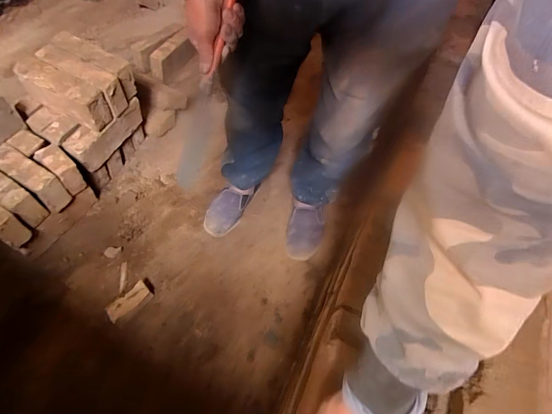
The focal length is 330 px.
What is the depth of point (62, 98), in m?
0.828
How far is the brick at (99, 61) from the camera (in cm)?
90.4
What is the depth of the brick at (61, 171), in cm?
87.6
